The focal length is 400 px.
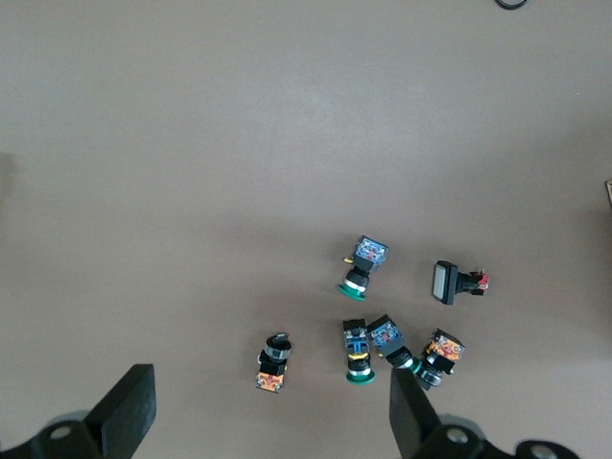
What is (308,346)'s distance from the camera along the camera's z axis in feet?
1.823

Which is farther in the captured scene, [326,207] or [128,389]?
[326,207]

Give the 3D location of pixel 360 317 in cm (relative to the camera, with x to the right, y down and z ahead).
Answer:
(7.3, 11.9, 54.6)

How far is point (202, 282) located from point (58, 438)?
1.497 feet

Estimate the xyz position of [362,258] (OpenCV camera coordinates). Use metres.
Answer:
(0.071, 0.036, 0.509)

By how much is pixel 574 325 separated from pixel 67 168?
712mm

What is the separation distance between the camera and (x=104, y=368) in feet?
1.895

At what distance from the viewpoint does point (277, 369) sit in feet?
1.753

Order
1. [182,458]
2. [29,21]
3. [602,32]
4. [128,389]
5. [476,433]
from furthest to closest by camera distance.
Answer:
[182,458], [29,21], [602,32], [128,389], [476,433]

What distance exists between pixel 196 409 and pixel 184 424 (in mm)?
31

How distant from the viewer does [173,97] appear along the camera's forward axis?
517 mm

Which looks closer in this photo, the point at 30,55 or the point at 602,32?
the point at 602,32

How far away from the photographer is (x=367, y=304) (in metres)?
0.542

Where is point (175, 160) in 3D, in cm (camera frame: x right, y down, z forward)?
(-17.3, -9.1, 52.8)

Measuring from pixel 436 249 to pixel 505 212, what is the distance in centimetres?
9.8

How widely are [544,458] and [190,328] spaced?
0.523 meters

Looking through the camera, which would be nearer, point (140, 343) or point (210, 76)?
point (210, 76)

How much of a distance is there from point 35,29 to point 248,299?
448 millimetres

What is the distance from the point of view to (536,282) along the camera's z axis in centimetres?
52.6

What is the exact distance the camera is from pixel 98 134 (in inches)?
20.82

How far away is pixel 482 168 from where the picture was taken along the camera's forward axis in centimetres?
50.9

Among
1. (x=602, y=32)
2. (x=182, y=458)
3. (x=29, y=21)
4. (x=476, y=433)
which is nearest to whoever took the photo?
(x=476, y=433)

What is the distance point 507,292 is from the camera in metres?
0.530
